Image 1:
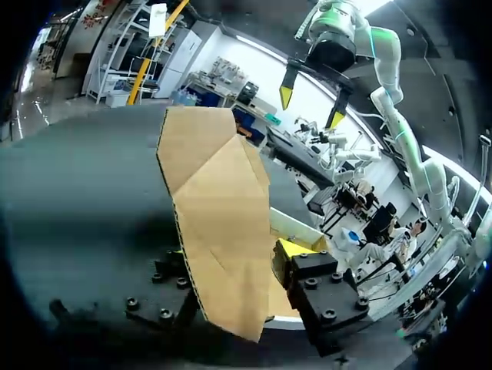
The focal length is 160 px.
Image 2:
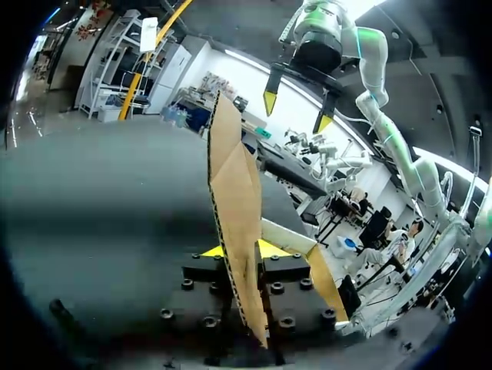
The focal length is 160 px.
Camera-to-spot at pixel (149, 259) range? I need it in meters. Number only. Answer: 0.14
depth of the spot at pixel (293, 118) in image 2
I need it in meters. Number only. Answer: 4.54
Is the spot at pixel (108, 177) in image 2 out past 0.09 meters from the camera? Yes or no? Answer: Yes
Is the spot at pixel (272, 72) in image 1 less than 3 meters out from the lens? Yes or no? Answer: No
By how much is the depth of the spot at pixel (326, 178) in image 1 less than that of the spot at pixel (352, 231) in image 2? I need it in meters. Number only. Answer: 2.52
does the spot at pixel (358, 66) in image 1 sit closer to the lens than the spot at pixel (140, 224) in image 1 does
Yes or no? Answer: No
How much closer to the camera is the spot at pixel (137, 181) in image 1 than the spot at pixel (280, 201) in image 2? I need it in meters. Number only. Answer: 0.32
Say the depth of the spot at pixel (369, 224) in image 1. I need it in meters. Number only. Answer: 2.43
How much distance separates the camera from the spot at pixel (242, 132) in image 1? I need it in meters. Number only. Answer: 4.27
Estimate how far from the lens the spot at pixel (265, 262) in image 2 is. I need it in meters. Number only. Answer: 0.08
